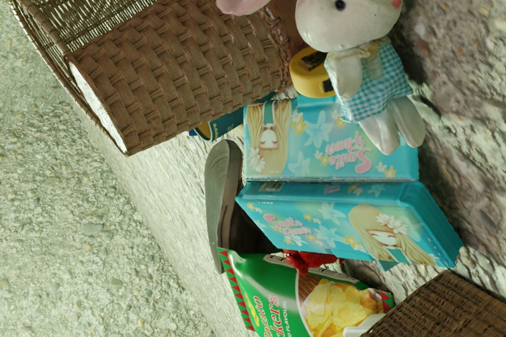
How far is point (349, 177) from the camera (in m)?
0.580
